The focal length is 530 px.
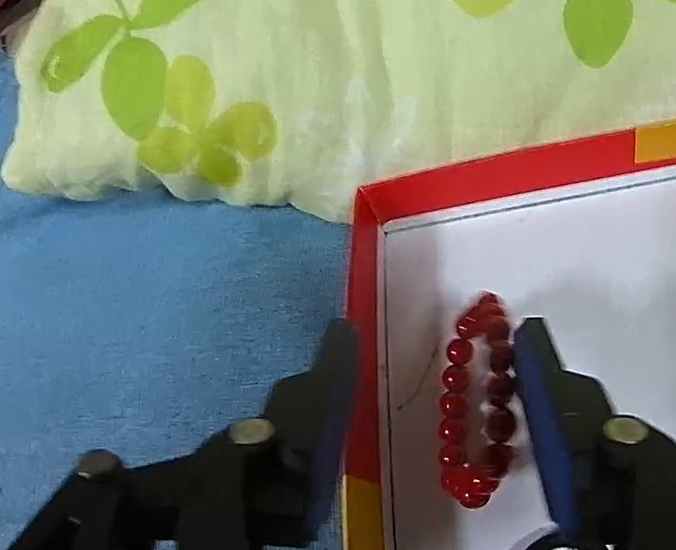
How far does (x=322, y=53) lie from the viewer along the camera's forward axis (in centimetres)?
19.8

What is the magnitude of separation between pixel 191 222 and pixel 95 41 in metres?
0.108

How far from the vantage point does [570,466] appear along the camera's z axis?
7.4 cm

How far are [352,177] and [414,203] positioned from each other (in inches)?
1.15

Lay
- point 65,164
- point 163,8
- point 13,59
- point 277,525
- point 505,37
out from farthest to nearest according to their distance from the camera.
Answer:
point 13,59
point 65,164
point 163,8
point 505,37
point 277,525

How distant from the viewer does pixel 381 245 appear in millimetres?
214

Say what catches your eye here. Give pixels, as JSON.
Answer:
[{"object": "red bracelet", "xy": [478, 403]}]

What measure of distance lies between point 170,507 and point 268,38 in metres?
0.179

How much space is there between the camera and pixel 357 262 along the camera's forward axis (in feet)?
0.626

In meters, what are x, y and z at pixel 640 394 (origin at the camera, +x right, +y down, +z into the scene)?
(0.097, 0.043, 0.149)

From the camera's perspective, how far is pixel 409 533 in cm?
15.6

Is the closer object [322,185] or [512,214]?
[512,214]

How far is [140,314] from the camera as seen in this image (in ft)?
0.822

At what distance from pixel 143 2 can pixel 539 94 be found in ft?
0.616

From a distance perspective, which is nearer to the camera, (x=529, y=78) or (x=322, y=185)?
(x=529, y=78)

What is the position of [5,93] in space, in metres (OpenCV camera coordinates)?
(-0.297, -0.139, 0.367)

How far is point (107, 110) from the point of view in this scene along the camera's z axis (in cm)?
21.5

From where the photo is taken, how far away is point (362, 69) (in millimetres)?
201
